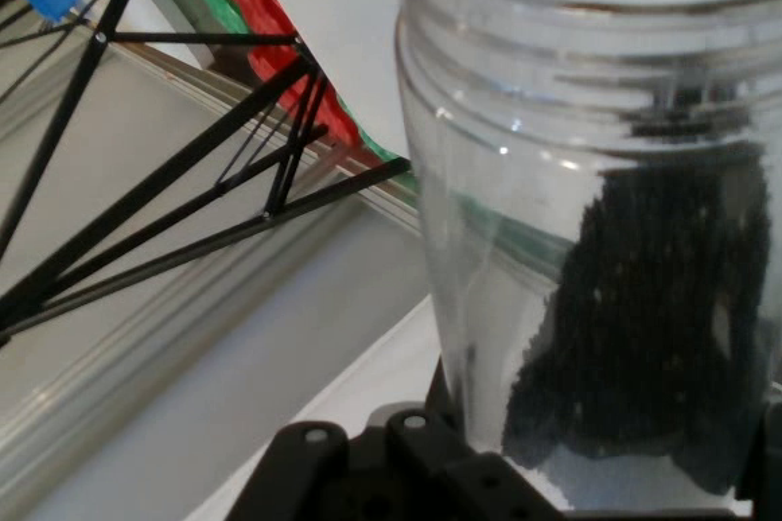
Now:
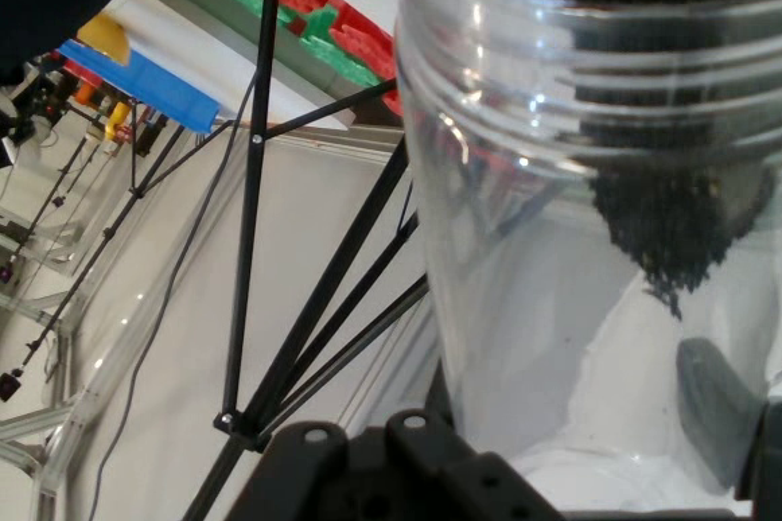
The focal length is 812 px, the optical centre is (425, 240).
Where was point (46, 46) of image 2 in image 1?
out of view
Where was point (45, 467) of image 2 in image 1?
out of view
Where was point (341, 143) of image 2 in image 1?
[189, 82]
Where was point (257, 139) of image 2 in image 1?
[101, 37]
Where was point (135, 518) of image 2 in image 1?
out of view
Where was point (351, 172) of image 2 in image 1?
[187, 112]
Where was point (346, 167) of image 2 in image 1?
[184, 106]
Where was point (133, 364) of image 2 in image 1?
out of view
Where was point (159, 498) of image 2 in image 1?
out of view
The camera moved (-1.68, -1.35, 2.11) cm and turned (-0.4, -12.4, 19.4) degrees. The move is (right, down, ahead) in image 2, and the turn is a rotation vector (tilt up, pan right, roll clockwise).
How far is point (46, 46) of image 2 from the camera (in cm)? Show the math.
In image 1: out of view, so can't triangulate
Depth ≈ 74.4 cm
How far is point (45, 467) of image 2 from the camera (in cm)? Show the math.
In image 1: out of view, so can't triangulate
Depth ≈ 324.5 cm
